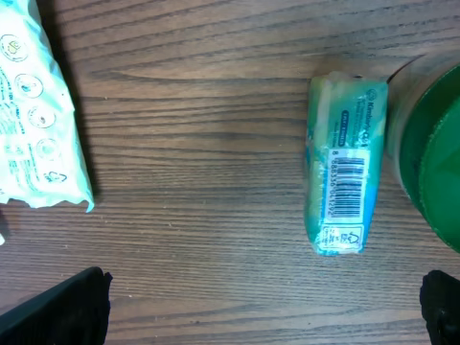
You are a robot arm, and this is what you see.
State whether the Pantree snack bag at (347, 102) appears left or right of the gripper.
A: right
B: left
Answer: A: right
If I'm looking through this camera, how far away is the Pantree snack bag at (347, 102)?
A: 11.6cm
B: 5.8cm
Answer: A: 11.6cm
